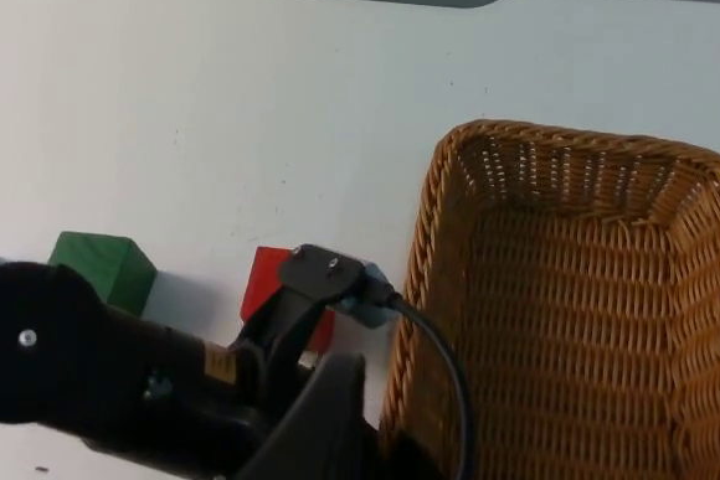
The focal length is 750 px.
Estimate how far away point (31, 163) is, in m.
0.60
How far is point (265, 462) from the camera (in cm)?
8.5
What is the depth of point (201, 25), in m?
0.67
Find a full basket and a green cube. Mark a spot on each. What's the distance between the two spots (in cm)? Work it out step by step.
Full basket: at (582, 305), depth ≈ 50.1 cm
Green cube: at (102, 271), depth ≈ 48.4 cm
Difference in the image plane ≈ 31.1 cm
Depth difference = 50.1 − 48.4 = 1.7 cm
Straight-line distance = √(difference in the image plane² + depth difference²) = √(31.1² + 1.7²) = 31.1 cm
